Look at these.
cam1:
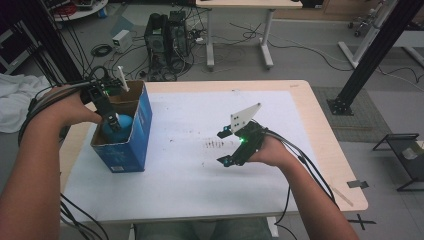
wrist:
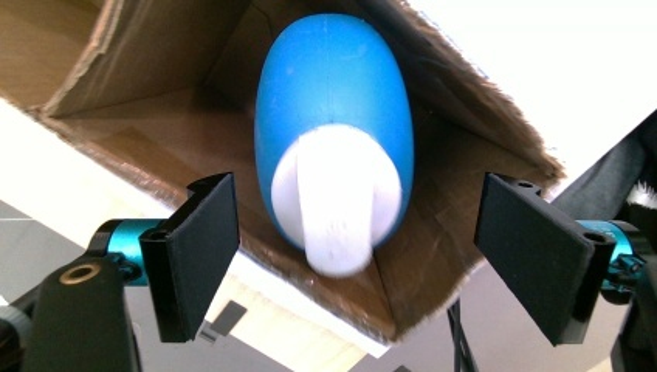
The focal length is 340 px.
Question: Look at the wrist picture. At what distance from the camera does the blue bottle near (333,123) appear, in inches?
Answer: 3.5

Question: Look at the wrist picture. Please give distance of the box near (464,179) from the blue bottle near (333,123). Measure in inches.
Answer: 4.0

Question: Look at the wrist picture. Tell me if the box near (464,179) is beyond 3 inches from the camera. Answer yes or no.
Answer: yes

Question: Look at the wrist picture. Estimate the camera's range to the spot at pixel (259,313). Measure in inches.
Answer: 14.0

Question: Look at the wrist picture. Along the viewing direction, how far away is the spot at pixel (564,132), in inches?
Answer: 10.9

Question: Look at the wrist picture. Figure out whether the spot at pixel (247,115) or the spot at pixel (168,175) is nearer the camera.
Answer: spot at pixel (168,175)

